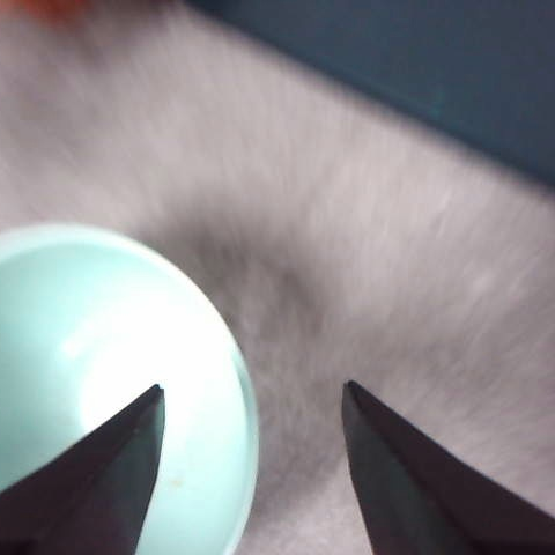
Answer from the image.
Relative to the gripper, where exactly is the plate at (x=450, y=81): left/right, above/below, ahead/behind?
A: right 2.8 inches / up 2.7 inches / forward 3.8 inches
B: left 2.8 inches / up 2.7 inches / forward 3.8 inches
C: right 2.8 inches / down 2.7 inches / forward 3.8 inches
D: left 2.8 inches / down 2.7 inches / forward 3.8 inches
A
Tell me the sideways distance I'd have to cover to line up with the empty mint-green bowl at (x=45, y=392).
A: left 3.2 inches
B: right 3.2 inches
A
In this picture, how far from the camera is the empty mint-green bowl at (x=45, y=392)?
A: 15.9 inches
B: 59.6 inches
C: 8.2 inches
D: 30.7 inches
C
